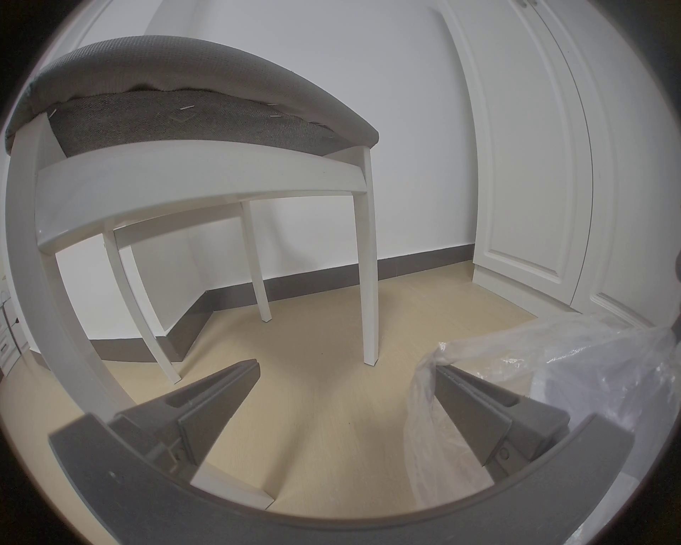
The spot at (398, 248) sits 763 millimeters from the camera.
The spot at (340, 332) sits 500 millimeters from the camera.
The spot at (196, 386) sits 52 millimeters from the camera.
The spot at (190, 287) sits 520 millimeters from the camera.
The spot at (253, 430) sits 245 millimeters from the camera.
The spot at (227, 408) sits 59 millimeters from the camera.
